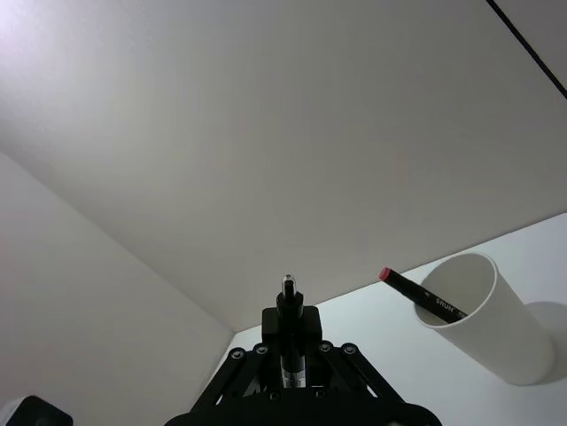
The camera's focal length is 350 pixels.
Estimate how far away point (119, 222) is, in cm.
90.2
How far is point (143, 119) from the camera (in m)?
0.62
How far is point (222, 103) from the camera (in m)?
0.53
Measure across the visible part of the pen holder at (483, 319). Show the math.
Physical size ≈ 7.4 cm
Edges: (467, 354), (512, 290)
Size in the image = √((512 − 467)² + (354 − 290)²) = 78 px
